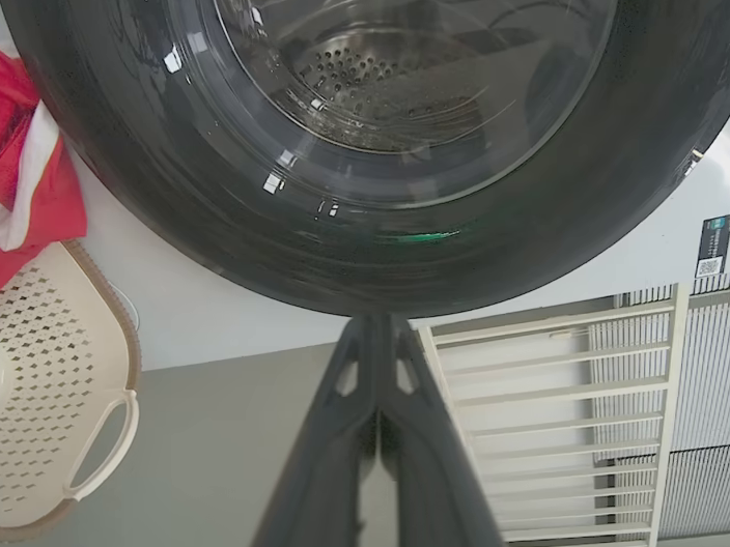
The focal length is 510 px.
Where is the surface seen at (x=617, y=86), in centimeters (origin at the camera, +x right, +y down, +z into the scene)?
(18.1, -13.3, 35.6)

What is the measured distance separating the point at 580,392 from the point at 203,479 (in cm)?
156.3

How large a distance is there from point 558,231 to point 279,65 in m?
0.267

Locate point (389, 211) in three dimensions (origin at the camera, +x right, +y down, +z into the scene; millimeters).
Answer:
(22, -52, 435)

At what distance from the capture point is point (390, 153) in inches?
17.56

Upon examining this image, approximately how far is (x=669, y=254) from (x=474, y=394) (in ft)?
5.552

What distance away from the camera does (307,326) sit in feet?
1.817

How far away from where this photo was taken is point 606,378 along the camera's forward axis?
6.312 ft

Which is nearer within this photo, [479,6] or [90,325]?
[479,6]

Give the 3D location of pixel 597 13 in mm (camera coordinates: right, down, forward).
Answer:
(161, -179, 344)

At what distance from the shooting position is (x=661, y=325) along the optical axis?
1.735 m

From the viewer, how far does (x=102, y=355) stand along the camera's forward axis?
0.526 meters

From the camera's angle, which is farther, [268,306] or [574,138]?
[268,306]

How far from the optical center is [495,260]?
431mm

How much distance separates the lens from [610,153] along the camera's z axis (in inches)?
14.76

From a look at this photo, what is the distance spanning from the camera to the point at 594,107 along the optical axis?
0.367 metres

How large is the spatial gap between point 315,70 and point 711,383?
7.355 ft

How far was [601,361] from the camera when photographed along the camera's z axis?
187.0 cm

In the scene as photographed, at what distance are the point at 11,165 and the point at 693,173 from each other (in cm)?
54.6

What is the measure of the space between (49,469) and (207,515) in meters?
0.435
